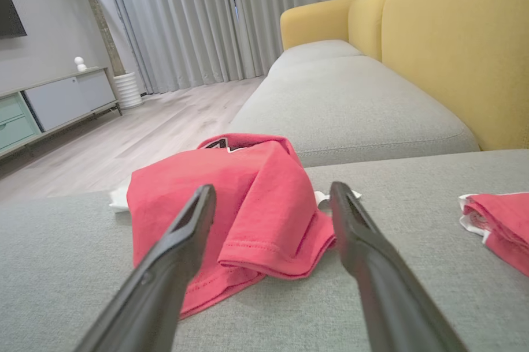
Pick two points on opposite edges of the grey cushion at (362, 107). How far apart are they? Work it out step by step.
Real size ~ 49.3 cm
Edges: (233, 120), (436, 101)
Apparent size = sqrt((436 - 233)**2 + (120 - 101)**2) = 204 px
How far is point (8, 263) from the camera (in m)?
0.31
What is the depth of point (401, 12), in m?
1.03
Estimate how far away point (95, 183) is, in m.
1.46
